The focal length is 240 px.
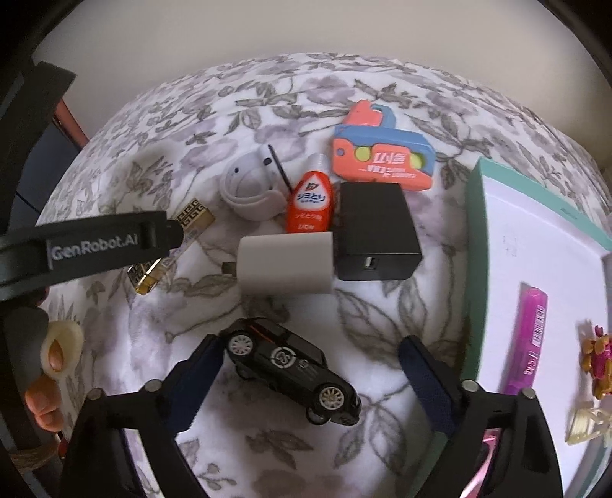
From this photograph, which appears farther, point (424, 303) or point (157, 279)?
point (157, 279)

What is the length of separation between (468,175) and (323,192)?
0.424 feet

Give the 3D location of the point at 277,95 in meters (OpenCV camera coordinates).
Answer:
(-0.040, -0.210, 0.226)

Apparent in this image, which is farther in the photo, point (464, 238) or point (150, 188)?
point (150, 188)

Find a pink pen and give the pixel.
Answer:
(526,341)

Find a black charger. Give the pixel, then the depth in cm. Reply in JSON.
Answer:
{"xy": [373, 232], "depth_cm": 11.2}

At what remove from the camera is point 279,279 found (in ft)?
0.32

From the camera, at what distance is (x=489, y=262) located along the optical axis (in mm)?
92

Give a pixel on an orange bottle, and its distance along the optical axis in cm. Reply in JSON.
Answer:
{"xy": [308, 205], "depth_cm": 13.3}

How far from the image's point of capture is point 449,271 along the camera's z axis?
12.7 cm

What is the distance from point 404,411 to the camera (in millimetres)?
101

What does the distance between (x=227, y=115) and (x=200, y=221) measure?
0.517 feet

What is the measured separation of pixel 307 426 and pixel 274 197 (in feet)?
0.43

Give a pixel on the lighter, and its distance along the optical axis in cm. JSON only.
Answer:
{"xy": [194, 220], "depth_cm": 14.8}

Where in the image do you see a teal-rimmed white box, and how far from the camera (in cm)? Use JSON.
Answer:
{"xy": [474, 245], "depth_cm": 11.6}

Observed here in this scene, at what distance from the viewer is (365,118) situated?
16.3 cm

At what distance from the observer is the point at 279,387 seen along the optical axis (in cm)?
9.7

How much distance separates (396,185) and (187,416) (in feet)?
0.51

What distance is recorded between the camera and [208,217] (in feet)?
0.51

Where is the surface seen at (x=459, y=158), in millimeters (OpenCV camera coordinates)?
(132, -99, 161)

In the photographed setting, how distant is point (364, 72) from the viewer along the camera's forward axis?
0.23 meters

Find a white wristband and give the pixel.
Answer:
(251, 192)

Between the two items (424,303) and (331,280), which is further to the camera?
(424,303)
